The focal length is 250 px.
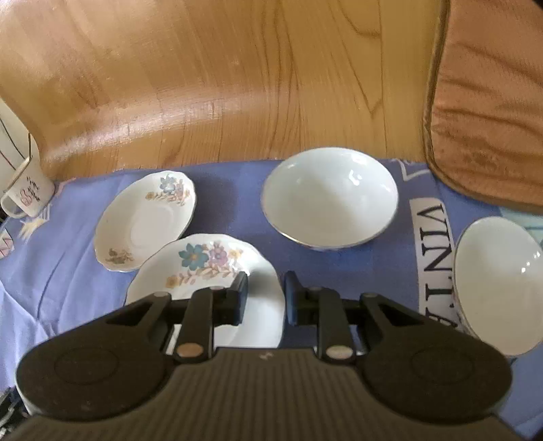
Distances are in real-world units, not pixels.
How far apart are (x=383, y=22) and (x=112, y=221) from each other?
0.324 metres

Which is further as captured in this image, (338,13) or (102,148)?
(102,148)

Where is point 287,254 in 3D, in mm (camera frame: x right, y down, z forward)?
(17, 26, 177)

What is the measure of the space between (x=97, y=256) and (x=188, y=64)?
215 millimetres

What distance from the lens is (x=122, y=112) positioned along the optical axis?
297mm

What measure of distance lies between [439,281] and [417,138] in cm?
15.2

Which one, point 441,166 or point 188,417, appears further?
point 441,166

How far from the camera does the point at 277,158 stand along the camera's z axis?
0.263 m

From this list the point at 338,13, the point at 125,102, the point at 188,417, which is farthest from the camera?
the point at 125,102

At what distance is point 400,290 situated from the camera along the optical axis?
0.462ft

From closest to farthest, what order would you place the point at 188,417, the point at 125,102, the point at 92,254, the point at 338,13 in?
the point at 188,417 < the point at 338,13 < the point at 92,254 < the point at 125,102

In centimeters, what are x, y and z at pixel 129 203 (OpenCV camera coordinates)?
(-14.3, -1.5, 24.5)

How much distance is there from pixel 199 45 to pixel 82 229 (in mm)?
251

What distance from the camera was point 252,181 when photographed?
0.744 feet

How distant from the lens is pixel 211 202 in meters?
0.224

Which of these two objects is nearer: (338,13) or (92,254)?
(338,13)

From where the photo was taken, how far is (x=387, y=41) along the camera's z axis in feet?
0.552

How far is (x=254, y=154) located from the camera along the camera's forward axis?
0.265 m

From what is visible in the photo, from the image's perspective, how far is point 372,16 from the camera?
0.153 m

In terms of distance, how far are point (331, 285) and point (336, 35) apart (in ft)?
0.692

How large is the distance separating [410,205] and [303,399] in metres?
0.180

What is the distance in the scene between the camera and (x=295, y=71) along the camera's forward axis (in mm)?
220

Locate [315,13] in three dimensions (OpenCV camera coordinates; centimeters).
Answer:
(4.6, -17.8, 16.5)
